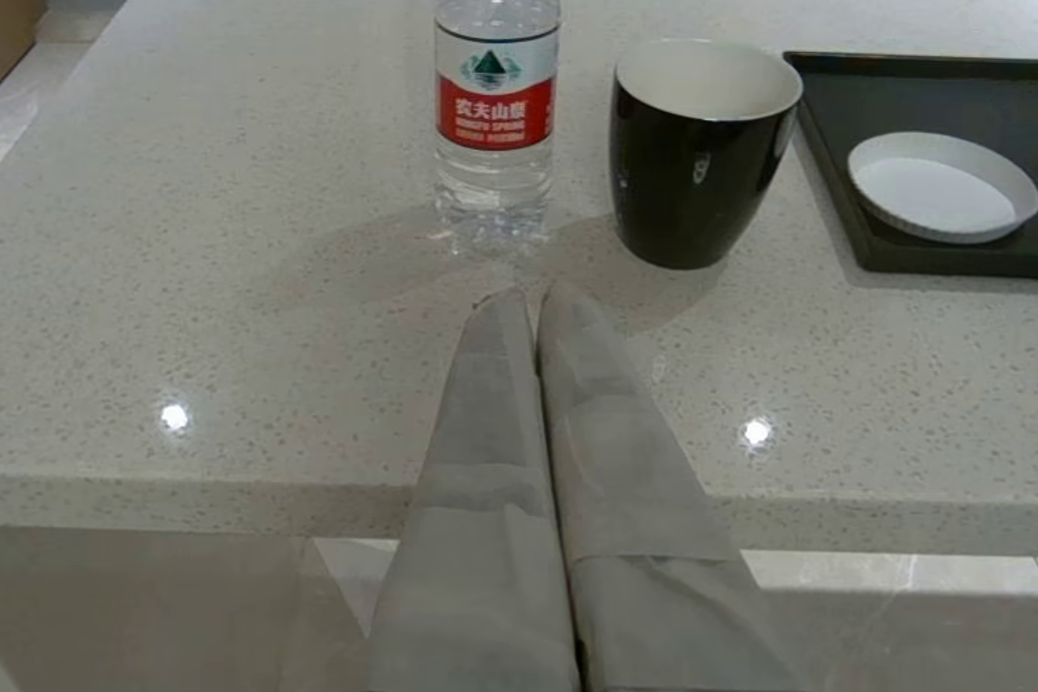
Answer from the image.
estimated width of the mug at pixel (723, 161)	3.2 inches
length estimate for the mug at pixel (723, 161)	4.7 inches
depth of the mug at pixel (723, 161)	16.9 inches
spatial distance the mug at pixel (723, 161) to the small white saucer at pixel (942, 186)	7.5 inches
